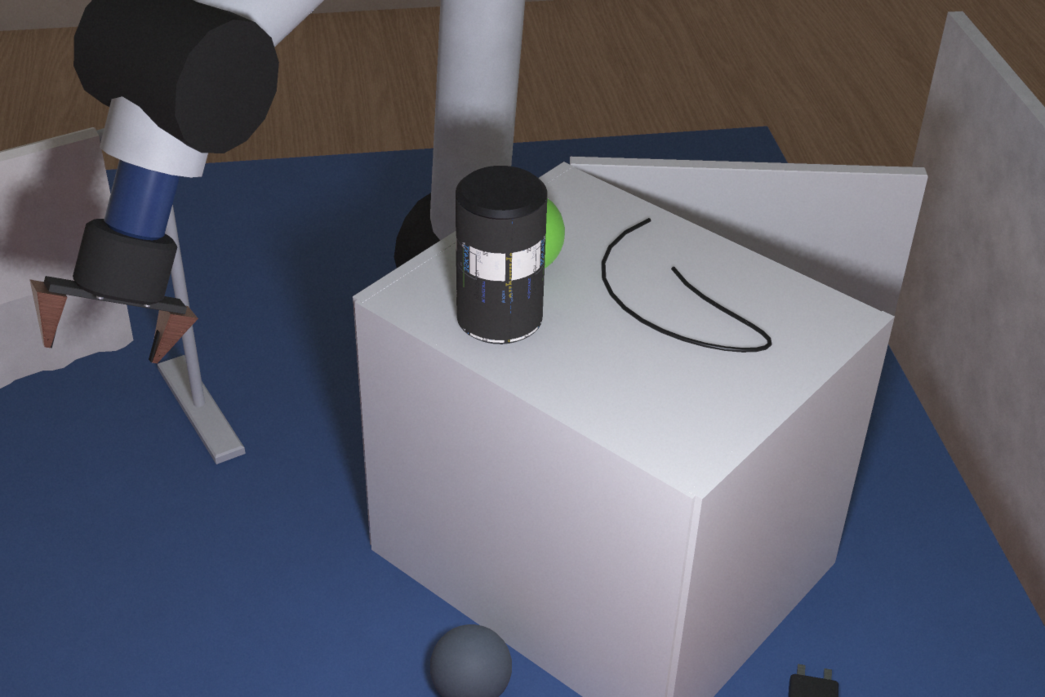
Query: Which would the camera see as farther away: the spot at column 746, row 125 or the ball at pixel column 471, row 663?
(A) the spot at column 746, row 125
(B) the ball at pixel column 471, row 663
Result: A
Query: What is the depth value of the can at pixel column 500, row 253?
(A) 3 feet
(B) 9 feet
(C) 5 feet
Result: A
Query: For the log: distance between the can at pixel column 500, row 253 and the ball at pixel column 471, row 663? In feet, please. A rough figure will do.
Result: 1 foot
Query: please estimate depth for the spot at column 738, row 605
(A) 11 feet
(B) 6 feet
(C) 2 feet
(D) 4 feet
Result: D
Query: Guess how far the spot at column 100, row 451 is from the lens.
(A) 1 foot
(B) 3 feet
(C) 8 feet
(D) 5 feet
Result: D
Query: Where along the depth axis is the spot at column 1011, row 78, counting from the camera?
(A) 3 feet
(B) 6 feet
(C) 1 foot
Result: B
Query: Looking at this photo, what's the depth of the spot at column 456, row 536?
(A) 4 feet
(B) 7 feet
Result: A
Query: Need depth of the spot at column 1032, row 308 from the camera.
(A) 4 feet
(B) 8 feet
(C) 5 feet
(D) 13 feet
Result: C
